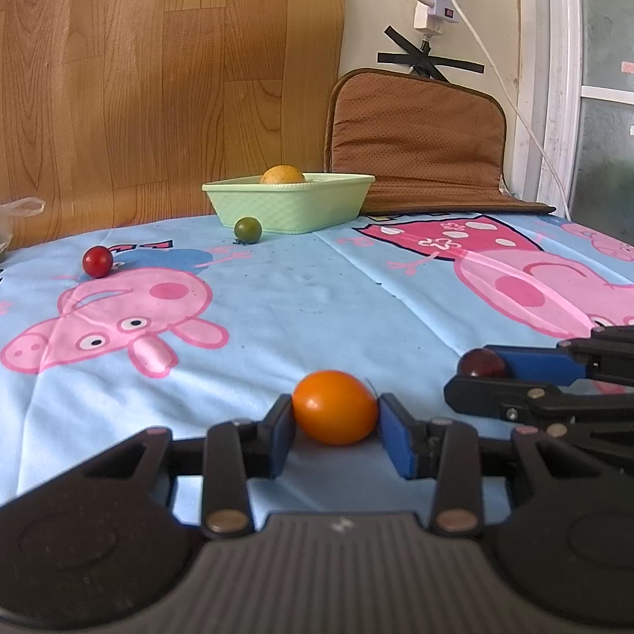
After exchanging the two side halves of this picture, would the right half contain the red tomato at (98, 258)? yes
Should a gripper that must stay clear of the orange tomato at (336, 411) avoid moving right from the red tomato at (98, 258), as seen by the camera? yes
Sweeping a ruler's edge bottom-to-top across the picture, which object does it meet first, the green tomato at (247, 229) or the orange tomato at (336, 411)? the orange tomato
